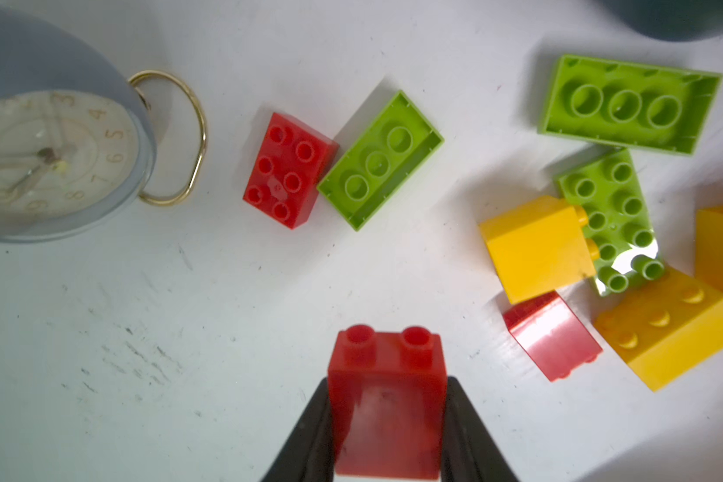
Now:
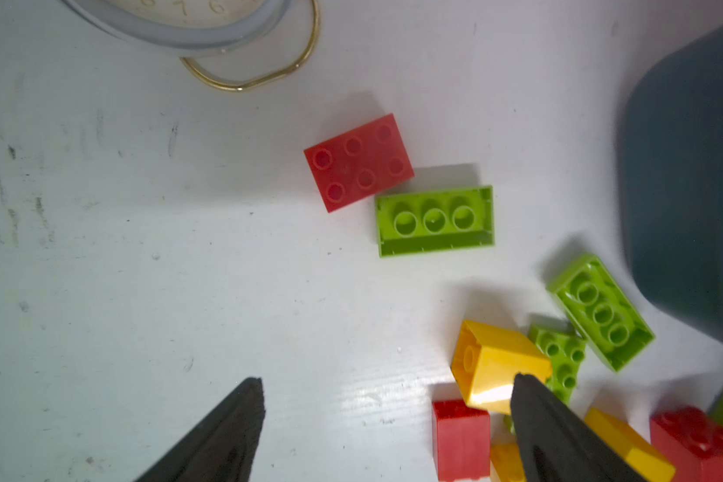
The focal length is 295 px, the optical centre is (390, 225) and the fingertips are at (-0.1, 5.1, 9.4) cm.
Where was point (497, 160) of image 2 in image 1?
[400, 57]
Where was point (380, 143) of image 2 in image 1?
[280, 145]
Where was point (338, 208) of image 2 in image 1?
[294, 221]
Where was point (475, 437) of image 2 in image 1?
[558, 325]
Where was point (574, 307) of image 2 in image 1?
[587, 125]
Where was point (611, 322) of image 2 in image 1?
[644, 106]
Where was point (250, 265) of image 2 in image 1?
[285, 303]
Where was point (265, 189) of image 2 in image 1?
[254, 244]
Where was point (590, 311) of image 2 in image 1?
[606, 116]
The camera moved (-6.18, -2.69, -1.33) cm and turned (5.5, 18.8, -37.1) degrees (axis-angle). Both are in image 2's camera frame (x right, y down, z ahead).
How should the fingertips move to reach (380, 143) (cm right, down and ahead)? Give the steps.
In image 1: (280, 145)
Lens distortion: small
Without the rotation = (280, 145) rotated by (-5.5, -18.8, 37.1) degrees = (241, 75)
Parallax in x = 241 - 380 = -139 px
Pixels from centre = 241 - 390 = -149 px
Depth = (focal length * move right - pixels from centre * move ahead) / parallax = (295 * (-6.18) - (-149) * (-1.33)) / (-139) = (-1823.1 - 198.17) / (-139) = -2021.27 / (-139) = 14.5 cm
Right of the camera ≈ -0.5 cm
Down from the camera ≈ -3.8 cm
From the fingertips = (right, down, depth) - fingertips = (-0.5, -3.8, 14.5) - (-0.1, 5.1, 9.4) = (-0.4, -8.9, 5.1) cm
Would the fingertips close on that exact spot? no
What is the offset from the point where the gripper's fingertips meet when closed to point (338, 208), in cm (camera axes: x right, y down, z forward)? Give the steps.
In image 1: (294, 221)
Lens distortion: small
Without the rotation = (294, 221) rotated by (-5.5, -18.8, 37.1) degrees = (196, 149)
Parallax in x = 196 - 338 = -142 px
Pixels from centre = 196 - 390 = -194 px
Depth = (focal length * move right - pixels from centre * move ahead) / parallax = (295 * (-6.18) - (-194) * (-1.33)) / (-142) = (-1823.1 - 258.02) / (-142) = -2081.12 / (-142) = 14.7 cm
Right of the camera = (x - centre x) * depth / focal length = (338 - 390) * 14.7 / 295 = -2.6 cm
Down from the camera = (y - centre y) * depth / focal length = (208 - 225) * 14.7 / 295 = -0.8 cm
From the fingertips = (right, down, depth) - fingertips = (-2.6, -0.8, 14.7) - (-0.1, 5.1, 9.4) = (-2.5, -5.9, 5.3) cm
Would the fingertips close on that exact spot? no
